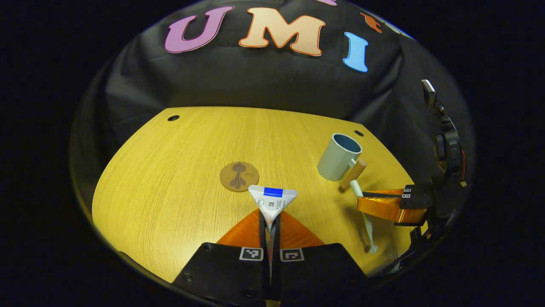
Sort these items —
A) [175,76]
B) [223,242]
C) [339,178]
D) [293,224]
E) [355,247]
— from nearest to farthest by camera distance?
[223,242], [293,224], [355,247], [339,178], [175,76]

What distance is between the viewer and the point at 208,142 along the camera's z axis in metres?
0.358

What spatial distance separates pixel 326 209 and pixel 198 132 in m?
0.433

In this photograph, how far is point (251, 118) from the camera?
0.509 metres

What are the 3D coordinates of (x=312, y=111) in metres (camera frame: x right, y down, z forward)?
(0.202, -0.255, 0.625)

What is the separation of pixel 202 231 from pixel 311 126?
0.519m

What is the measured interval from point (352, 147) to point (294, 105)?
1.361 feet

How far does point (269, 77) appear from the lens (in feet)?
1.581

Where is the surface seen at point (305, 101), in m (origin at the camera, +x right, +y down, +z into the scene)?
(0.154, -0.293, 0.580)

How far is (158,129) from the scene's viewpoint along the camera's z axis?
36.9cm

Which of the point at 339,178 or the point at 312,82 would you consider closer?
the point at 339,178

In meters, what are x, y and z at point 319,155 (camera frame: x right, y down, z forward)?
(0.138, -0.003, 0.376)

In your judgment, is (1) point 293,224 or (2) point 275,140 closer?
(1) point 293,224

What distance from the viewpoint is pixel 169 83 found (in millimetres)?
387

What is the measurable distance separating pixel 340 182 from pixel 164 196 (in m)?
0.398

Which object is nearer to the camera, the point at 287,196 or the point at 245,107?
the point at 287,196

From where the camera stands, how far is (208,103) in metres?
0.532

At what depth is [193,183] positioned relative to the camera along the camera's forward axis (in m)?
0.244

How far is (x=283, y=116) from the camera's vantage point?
0.561 metres

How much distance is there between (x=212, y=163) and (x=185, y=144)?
0.416 ft

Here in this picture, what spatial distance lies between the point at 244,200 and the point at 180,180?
0.149 metres

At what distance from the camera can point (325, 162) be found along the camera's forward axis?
28.5 centimetres

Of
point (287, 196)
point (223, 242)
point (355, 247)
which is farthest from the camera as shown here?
point (355, 247)
